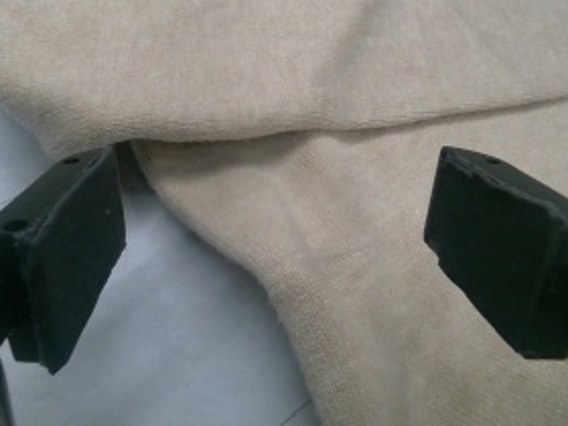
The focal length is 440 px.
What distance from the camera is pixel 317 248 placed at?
12.5 cm

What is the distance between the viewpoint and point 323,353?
0.342 ft

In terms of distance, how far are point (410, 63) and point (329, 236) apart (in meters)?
0.083

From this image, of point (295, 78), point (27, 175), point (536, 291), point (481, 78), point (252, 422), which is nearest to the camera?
point (536, 291)

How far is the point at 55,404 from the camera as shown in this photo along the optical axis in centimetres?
9.8

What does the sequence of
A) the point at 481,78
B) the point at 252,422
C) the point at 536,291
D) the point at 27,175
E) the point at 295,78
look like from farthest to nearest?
the point at 481,78
the point at 295,78
the point at 27,175
the point at 252,422
the point at 536,291

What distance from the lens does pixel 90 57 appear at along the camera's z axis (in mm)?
120

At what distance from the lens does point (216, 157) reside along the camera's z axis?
0.132 metres

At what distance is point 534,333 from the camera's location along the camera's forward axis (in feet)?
0.266

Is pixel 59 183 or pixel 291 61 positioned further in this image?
pixel 291 61

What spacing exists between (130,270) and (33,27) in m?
0.075

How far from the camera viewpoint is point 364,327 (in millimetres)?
114

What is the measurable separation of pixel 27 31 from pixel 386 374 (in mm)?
133

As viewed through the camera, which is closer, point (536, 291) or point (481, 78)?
point (536, 291)

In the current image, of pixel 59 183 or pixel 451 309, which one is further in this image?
pixel 451 309

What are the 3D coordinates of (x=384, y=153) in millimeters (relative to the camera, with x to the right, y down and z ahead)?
(33, -20, 148)

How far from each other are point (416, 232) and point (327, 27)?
0.087m

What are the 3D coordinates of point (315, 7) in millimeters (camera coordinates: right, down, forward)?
(12, -81, 174)

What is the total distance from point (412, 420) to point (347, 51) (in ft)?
0.406

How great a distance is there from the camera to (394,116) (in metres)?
0.156

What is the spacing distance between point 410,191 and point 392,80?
4.7 cm

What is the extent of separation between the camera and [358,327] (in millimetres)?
113

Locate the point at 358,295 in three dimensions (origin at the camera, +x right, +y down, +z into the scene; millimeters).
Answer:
(20, 22, 121)
